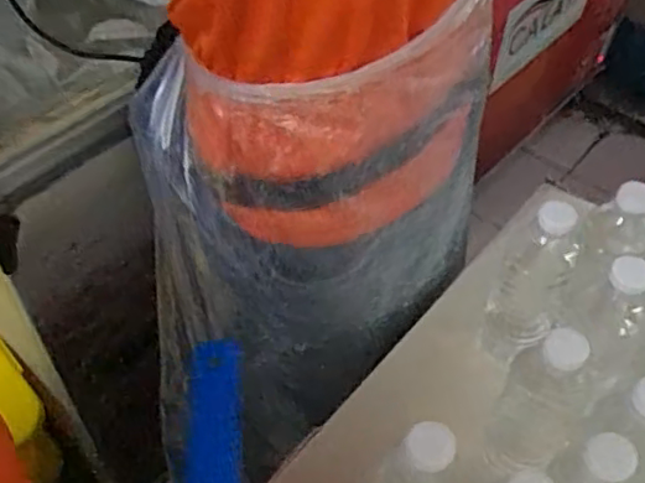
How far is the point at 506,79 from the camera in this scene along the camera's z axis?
1.62 metres

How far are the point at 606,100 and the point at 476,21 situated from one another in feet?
6.27

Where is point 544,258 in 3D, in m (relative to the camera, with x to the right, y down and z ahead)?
(0.178, 0.013, 0.585)

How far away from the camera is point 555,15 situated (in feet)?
5.36

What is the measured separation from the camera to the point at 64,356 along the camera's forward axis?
956 mm

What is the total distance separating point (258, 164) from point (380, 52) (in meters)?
0.12

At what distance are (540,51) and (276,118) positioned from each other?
1387 millimetres

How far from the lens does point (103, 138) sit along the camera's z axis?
0.75m

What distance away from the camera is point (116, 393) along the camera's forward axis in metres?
1.00

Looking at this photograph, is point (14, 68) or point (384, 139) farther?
point (14, 68)

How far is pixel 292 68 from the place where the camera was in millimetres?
471

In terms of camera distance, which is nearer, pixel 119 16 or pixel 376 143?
pixel 376 143

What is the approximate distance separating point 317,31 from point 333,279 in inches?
8.59

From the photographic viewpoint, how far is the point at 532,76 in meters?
1.76

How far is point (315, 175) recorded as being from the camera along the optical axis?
53.4 centimetres

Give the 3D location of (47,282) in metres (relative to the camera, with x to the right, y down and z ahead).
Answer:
(-0.325, 0.049, 0.860)

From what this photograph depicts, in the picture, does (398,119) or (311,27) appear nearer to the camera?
(311,27)

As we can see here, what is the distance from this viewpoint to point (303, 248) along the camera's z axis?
58.2cm

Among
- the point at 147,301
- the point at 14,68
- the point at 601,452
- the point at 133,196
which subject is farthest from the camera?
the point at 14,68

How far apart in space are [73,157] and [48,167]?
2.7cm

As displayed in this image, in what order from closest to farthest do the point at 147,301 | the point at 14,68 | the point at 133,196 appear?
the point at 133,196, the point at 147,301, the point at 14,68

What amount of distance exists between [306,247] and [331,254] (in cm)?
2.1

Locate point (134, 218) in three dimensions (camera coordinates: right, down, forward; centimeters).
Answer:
(-21.8, -2.6, 84.3)
